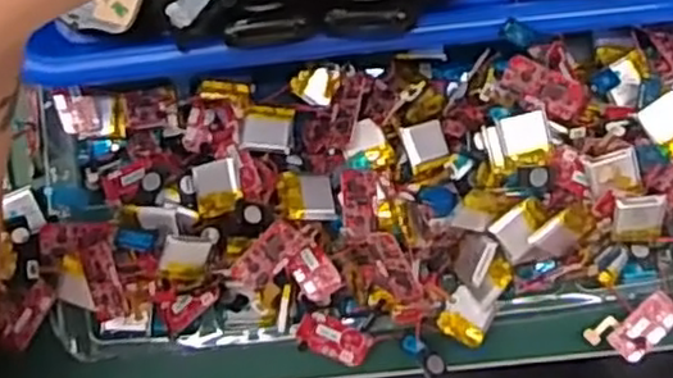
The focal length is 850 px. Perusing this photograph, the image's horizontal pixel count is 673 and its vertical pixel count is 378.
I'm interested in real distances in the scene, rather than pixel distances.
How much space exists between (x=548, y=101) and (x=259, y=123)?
0.360ft

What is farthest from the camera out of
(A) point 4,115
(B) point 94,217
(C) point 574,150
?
(B) point 94,217

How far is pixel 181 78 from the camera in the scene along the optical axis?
0.345 m

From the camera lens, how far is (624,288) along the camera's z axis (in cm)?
33.6

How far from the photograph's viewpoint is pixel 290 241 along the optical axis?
1.041 feet

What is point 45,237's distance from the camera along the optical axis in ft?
1.131

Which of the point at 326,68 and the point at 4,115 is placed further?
the point at 326,68

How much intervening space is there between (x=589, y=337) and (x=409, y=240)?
3.49 inches

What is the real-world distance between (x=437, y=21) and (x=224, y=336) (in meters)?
0.152

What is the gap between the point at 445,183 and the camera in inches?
12.90

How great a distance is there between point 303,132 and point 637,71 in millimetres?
132

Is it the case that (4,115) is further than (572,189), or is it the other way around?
(572,189)

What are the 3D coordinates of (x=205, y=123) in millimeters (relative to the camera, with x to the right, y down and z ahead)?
(-53, -26, 348)

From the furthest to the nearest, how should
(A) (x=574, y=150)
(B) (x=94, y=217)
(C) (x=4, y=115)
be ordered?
(B) (x=94, y=217)
(A) (x=574, y=150)
(C) (x=4, y=115)

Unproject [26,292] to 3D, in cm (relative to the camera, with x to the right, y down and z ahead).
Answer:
(-12.5, 4.2, 35.5)

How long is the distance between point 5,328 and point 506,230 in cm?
20.7

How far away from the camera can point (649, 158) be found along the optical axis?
0.308 meters

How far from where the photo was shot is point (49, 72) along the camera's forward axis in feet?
1.038

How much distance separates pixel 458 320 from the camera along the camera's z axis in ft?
1.079

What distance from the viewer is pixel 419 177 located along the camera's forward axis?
328 mm

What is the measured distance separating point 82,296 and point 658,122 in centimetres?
22.9

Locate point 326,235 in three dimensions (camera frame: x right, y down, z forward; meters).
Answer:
(-0.004, 0.018, 0.330)

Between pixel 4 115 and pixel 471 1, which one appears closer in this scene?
pixel 4 115
